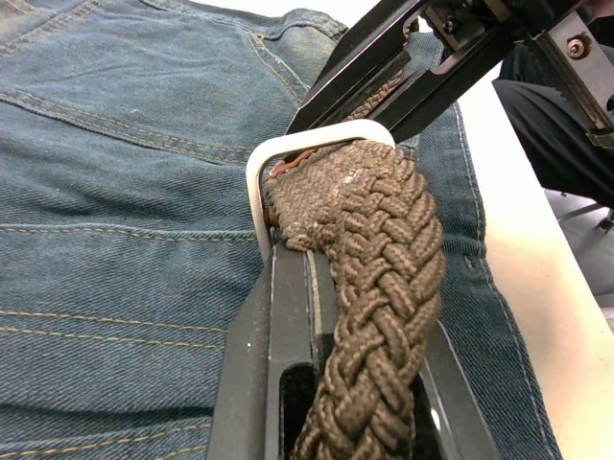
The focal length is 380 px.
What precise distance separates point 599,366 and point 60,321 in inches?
7.88

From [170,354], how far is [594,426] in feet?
0.50

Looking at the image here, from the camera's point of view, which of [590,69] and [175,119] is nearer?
[590,69]

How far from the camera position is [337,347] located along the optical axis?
0.191 ft

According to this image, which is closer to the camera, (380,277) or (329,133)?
(380,277)

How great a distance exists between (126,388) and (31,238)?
0.07 meters

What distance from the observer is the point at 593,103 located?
0.11 m

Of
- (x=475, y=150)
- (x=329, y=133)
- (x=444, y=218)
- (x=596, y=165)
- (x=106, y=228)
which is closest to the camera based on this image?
(x=329, y=133)

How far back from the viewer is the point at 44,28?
0.835 feet

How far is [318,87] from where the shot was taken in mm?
125

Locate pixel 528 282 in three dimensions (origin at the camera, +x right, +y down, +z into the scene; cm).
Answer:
(10.4, 2.5, 17.6)

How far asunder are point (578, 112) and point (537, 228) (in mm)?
97

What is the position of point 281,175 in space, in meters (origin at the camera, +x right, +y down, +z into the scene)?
(-0.007, -0.014, 0.105)

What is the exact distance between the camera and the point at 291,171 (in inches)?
4.11

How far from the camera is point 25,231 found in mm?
141

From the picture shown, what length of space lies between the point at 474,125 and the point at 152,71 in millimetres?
215

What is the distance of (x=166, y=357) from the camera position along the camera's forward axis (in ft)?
0.39

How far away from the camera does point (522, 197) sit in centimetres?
21.4

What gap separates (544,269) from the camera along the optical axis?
0.18 meters

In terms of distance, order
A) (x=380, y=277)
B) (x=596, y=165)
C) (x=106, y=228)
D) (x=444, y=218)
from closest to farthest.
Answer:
1. (x=380, y=277)
2. (x=106, y=228)
3. (x=444, y=218)
4. (x=596, y=165)

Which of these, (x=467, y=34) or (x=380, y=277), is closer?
(x=380, y=277)

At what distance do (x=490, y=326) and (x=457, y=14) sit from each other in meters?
0.11

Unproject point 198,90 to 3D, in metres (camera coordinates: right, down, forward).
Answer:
(-0.065, -0.083, 0.229)
